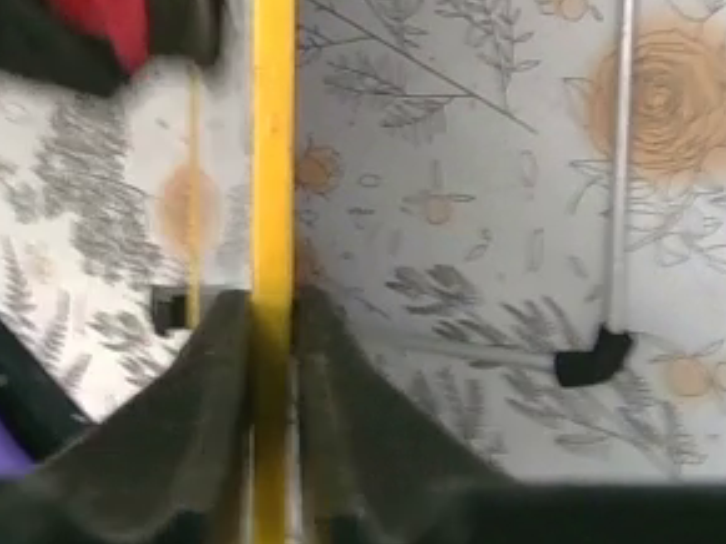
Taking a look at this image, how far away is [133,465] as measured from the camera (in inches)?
3.30

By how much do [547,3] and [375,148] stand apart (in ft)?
0.239

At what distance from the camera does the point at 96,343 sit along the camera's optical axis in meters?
0.405

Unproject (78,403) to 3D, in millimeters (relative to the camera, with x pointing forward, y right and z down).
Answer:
(96, -28, 13)

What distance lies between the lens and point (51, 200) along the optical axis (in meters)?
0.408

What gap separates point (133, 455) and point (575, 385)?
0.753 ft

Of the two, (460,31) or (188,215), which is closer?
(460,31)

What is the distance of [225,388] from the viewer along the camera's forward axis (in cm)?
10.7

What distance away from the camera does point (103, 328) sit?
0.401 meters

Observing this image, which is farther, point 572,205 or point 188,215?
point 188,215

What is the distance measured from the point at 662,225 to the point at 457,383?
8.3 centimetres

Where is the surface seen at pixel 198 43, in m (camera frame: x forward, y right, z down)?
(0.156, -0.027, -0.037)

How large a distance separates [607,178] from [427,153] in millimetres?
58

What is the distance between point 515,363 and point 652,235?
5.9cm

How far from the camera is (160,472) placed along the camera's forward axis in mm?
83

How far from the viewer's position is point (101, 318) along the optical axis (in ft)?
1.317

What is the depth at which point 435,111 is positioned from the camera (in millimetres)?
314

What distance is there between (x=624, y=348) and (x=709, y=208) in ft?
0.152

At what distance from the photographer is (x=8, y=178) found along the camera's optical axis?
41.9 cm

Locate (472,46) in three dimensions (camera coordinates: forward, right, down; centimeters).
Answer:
(30.4, 3.4, -7.0)
